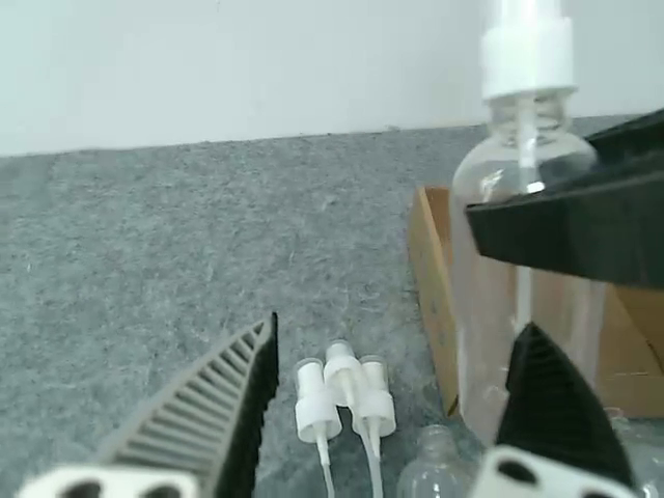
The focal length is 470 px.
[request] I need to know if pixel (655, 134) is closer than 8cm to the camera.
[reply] no
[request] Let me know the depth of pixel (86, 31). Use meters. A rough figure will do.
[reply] about 0.41m
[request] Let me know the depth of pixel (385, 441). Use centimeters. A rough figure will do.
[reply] about 24cm
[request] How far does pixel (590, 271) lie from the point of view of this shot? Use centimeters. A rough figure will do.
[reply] about 9cm
